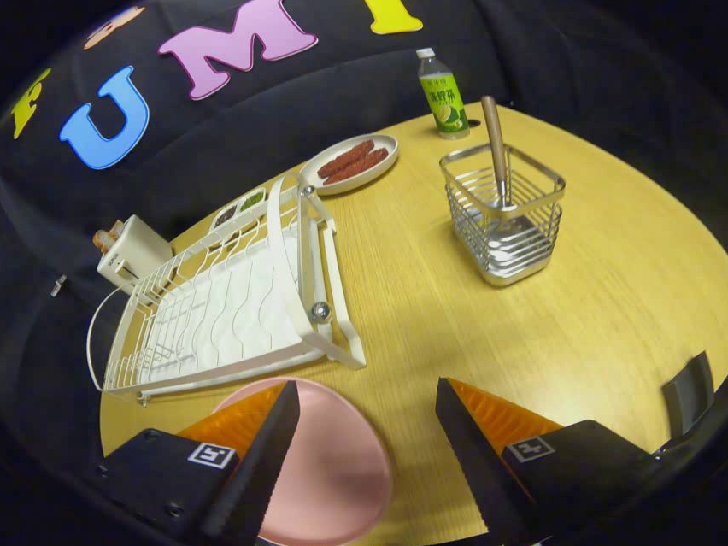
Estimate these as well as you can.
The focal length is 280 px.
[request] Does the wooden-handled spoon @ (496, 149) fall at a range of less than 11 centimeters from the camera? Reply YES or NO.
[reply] NO
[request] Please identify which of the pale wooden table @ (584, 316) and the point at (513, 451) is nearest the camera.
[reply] The point at (513, 451) is closer.
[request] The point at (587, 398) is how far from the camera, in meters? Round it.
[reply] I'd say 0.13 meters.
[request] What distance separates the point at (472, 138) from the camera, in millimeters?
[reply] About 428 millimeters.
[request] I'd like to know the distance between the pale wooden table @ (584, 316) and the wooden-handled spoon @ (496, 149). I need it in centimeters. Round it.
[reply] I'd say 18 centimeters.
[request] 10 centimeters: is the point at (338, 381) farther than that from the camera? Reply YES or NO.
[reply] YES
